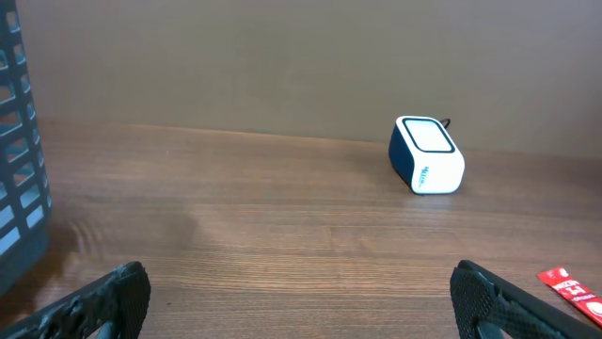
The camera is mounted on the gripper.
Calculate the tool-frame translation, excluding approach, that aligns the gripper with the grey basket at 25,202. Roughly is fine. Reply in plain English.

To center the grey basket at 25,202 on the tool axis, the gripper moves 0.24 meters left and 0.07 meters down.

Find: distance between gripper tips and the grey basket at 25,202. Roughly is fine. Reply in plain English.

The grey basket at 25,202 lies roughly 0.29 meters from the fingertips.

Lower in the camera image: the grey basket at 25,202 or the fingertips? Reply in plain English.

In the camera image, the fingertips appear lower than the grey basket at 25,202.

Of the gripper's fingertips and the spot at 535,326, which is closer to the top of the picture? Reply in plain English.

The gripper's fingertips are closer to the top edge than the spot at 535,326.

